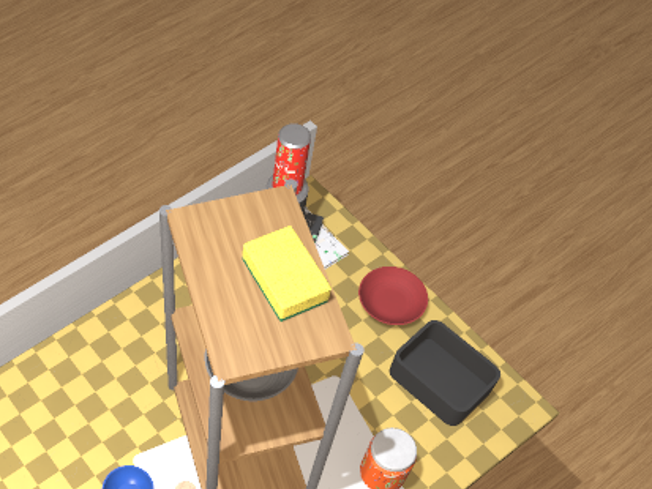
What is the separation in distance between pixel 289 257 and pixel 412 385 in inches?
23.33

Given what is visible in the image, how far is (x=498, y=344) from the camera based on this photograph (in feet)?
8.218

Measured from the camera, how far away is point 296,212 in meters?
1.188

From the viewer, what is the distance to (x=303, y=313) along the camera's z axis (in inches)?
43.43

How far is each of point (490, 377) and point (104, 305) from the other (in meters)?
0.703

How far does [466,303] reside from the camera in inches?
101.07

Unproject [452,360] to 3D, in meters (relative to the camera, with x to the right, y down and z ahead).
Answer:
(0.224, 0.210, 1.686)

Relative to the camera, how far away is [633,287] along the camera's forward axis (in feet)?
8.735

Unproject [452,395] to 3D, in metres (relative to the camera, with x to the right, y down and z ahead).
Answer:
(0.219, 0.266, 1.646)

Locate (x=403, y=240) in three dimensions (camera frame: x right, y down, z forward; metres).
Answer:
(0.215, -0.009, 2.664)

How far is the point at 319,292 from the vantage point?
3.558 ft

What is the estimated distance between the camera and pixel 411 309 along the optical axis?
1732mm

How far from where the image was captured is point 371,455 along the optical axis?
1462mm

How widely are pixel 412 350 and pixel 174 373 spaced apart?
441 millimetres

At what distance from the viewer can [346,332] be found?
109.5 cm
